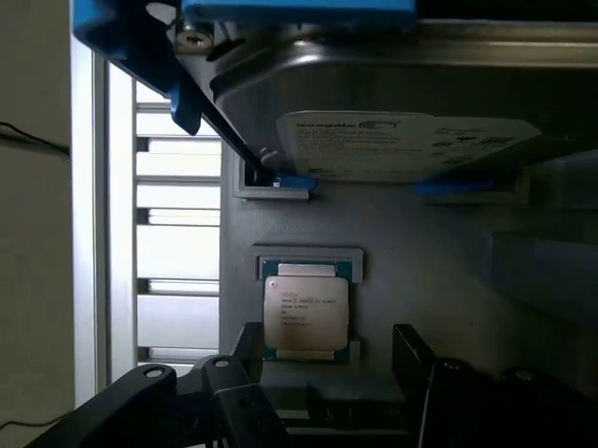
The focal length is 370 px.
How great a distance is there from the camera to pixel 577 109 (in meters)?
0.065

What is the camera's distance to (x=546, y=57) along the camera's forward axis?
4.8cm

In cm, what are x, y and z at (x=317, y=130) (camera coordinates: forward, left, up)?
(8.6, -0.4, 2.3)

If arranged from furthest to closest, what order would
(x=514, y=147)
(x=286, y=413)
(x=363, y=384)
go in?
(x=363, y=384) → (x=286, y=413) → (x=514, y=147)

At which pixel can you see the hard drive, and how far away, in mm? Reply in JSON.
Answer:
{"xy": [403, 140], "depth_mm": 93}

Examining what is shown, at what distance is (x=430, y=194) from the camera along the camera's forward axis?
0.183 meters

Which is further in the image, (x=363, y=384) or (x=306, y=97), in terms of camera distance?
(x=363, y=384)

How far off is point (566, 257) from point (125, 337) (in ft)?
0.697

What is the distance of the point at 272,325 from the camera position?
0.590ft

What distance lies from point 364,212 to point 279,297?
0.061 m

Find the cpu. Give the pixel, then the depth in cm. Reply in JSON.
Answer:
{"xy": [306, 315], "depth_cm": 17.9}

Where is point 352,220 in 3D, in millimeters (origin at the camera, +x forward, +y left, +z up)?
(191, -28, 4)

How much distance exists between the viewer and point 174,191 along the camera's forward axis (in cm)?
20.0

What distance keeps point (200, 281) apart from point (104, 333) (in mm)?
63

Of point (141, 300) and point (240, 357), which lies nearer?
point (240, 357)

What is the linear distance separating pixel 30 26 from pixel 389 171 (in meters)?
1.291

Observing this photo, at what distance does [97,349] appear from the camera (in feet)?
0.667

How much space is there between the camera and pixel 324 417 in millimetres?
181

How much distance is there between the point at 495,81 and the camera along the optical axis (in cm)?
5.4
